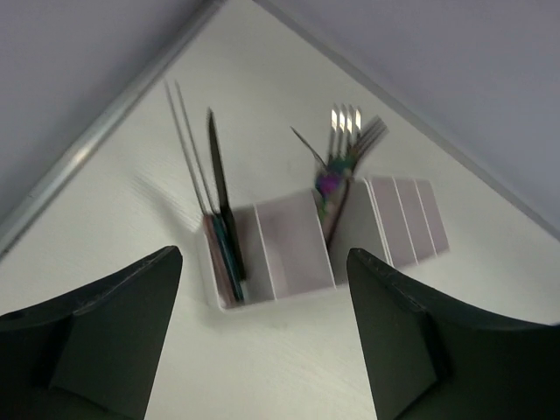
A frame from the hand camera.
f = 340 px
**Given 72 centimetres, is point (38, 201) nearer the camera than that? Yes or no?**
yes

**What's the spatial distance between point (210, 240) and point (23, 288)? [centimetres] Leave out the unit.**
18

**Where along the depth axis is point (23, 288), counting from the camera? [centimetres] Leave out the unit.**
32

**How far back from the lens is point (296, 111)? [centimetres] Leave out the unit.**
47

